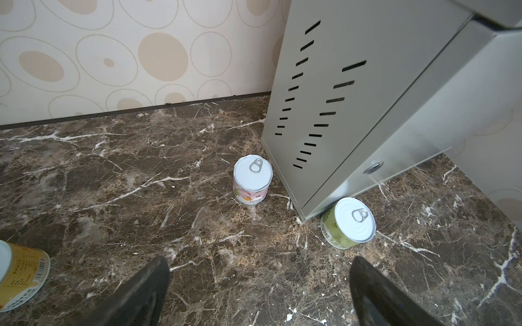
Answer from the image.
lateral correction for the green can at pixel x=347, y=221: Right.
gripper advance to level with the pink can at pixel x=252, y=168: 24.7 cm.
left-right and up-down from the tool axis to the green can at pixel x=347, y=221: Right: 15.8 cm; down: 14.2 cm.
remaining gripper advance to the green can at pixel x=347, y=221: 18.0 cm.
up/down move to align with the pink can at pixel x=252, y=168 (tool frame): Down: 7.7 cm.
